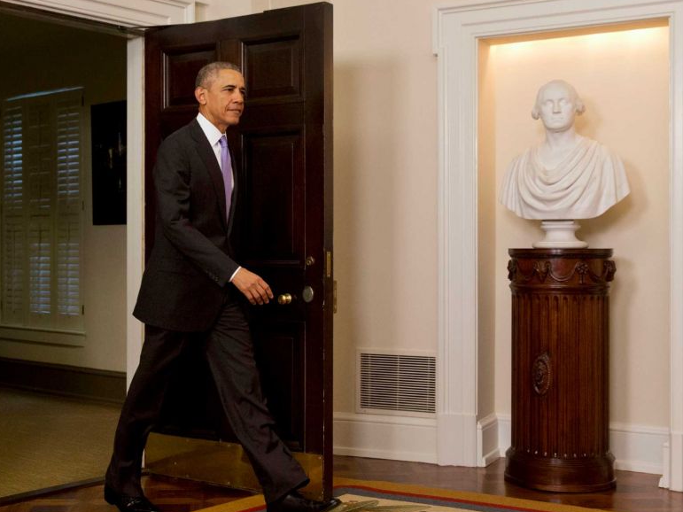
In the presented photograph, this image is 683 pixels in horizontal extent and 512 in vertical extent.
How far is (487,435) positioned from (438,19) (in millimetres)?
2176

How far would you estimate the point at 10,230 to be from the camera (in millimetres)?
8011

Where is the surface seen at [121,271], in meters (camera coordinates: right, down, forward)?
(-1.60, 0.11, 7.00)

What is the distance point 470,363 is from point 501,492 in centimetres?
77

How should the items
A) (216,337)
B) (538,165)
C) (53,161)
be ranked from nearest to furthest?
(216,337) → (538,165) → (53,161)

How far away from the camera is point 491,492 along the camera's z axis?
14.2 ft

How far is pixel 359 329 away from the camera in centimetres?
524

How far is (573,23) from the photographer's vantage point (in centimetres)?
465

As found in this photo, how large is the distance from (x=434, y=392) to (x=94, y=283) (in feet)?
10.6

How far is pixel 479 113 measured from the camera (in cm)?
496

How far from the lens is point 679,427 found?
14.4 ft

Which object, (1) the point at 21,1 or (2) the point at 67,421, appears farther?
(2) the point at 67,421

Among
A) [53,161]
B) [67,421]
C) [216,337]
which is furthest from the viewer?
[53,161]

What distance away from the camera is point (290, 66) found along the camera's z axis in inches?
164

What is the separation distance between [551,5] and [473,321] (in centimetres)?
162

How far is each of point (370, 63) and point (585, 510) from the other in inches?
101

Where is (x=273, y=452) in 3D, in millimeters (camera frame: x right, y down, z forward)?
(-252, 726, 3558)

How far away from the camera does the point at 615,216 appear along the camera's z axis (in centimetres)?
494

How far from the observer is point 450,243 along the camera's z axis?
493 centimetres

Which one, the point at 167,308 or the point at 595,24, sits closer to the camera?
the point at 167,308

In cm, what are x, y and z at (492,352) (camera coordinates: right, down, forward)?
(83, 53, 522)

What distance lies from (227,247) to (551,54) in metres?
2.28
